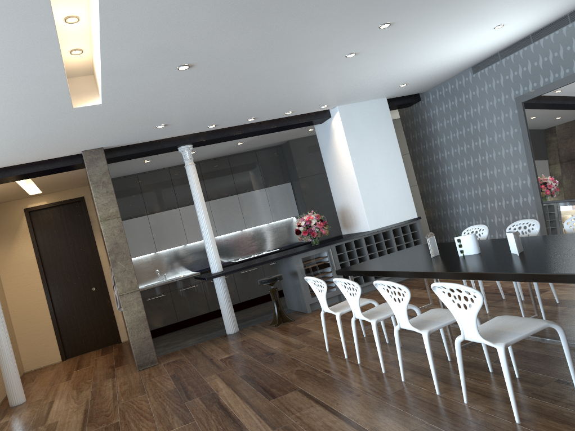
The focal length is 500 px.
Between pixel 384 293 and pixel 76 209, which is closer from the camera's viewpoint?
pixel 384 293

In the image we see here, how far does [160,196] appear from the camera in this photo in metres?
9.51

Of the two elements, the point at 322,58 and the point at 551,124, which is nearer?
the point at 322,58

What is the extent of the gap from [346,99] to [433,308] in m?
3.46

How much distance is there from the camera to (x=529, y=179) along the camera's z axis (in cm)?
711

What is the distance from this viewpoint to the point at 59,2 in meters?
3.48

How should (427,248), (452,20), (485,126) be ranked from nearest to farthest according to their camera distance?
1. (452,20)
2. (427,248)
3. (485,126)

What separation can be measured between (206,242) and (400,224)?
3.13 metres

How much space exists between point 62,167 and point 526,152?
6387 mm

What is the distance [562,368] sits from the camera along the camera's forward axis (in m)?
3.35

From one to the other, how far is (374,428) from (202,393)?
223 cm

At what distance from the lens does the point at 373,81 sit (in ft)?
22.8

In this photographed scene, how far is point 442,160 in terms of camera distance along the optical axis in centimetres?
871

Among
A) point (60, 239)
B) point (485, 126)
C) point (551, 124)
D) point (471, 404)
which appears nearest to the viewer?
point (471, 404)

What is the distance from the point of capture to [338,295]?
25.5 ft

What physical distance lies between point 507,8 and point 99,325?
8.19 meters

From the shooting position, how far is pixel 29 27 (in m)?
3.11

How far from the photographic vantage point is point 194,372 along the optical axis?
18.9ft

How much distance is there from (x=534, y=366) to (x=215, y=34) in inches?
135

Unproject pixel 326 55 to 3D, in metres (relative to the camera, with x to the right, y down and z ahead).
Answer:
(0.41, -1.68, 5.24)

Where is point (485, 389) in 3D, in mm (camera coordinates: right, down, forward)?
(1326, 1165, 3339)

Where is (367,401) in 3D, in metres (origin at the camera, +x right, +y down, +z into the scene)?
(0.58, 1.36, 3.65)

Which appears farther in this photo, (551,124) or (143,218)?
(143,218)
